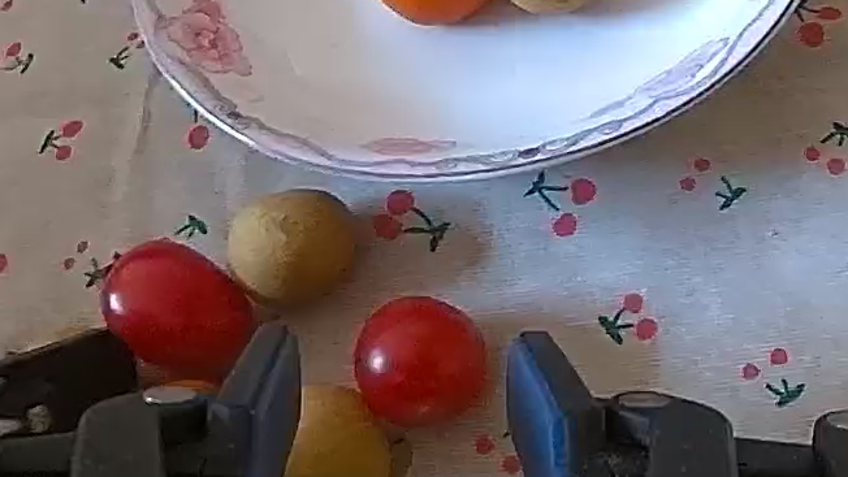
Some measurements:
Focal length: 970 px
Question: Estimate the small red tomato at column 420, row 359's real width, not how big it looks in the image. Measure in centimetres.
Answer: About 2.8 cm, judging by the image.

Question: Estimate depth: the small red tomato at column 420, row 359. Measure in centimetres.
Answer: Somewhere near 19.2 cm.

Question: Depth estimate for the floral plate at column 769, row 5, please. Measure in centimetres.
Answer: It's about 19.3 cm away.

